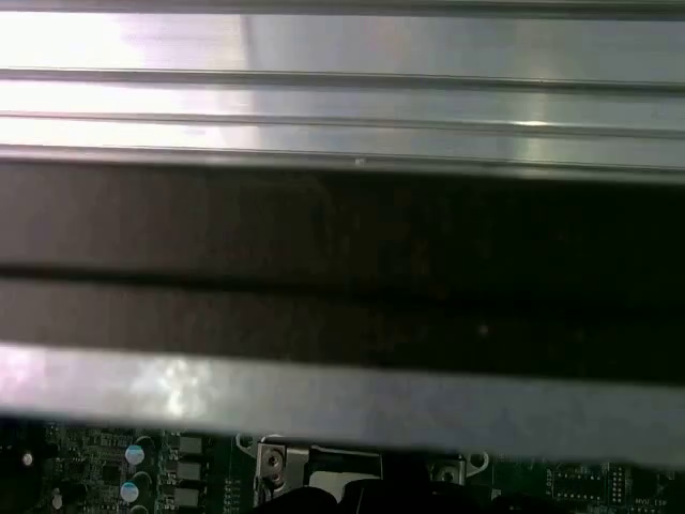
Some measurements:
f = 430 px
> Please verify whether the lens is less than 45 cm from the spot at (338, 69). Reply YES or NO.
YES
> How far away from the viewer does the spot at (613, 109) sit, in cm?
approx. 20.1 cm
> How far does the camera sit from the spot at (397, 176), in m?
approx. 0.206 m
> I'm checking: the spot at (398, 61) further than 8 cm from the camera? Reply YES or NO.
YES
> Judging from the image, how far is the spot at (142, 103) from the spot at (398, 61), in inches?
approx. 5.2 in
